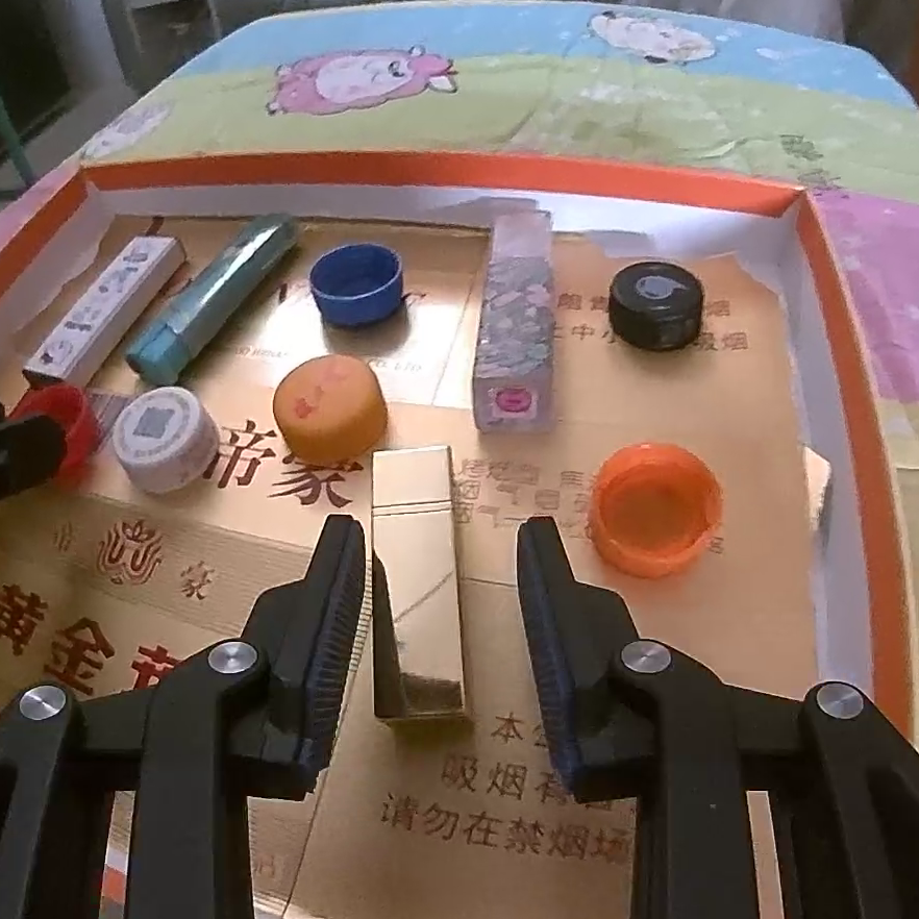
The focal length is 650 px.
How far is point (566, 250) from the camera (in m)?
0.218
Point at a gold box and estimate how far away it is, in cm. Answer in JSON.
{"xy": [420, 582], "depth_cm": 12.4}
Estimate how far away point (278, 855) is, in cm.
10.3
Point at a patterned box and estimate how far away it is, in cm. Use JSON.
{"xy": [515, 331], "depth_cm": 16.6}
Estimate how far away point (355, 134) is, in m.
0.305
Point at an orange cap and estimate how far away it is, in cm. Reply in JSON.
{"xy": [656, 504], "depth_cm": 13.9}
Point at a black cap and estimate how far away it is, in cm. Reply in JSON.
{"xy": [656, 307], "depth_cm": 17.9}
